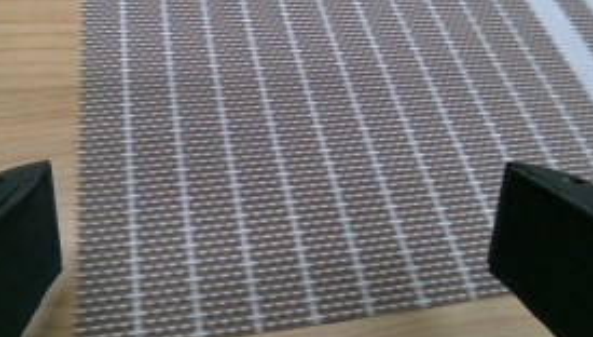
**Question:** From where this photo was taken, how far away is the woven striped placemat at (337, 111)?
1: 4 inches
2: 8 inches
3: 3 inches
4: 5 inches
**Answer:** 4: 5 inches

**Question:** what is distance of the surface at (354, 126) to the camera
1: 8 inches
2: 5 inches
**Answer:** 2: 5 inches

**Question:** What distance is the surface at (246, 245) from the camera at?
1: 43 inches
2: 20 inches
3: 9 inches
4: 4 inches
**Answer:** 4: 4 inches

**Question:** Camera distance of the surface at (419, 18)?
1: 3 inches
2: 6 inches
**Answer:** 2: 6 inches

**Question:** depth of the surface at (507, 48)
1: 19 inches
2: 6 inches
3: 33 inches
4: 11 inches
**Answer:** 2: 6 inches

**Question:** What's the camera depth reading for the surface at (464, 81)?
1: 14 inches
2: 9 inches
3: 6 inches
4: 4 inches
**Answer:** 3: 6 inches

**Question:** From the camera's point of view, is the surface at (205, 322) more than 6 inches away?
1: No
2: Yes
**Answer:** 1: No

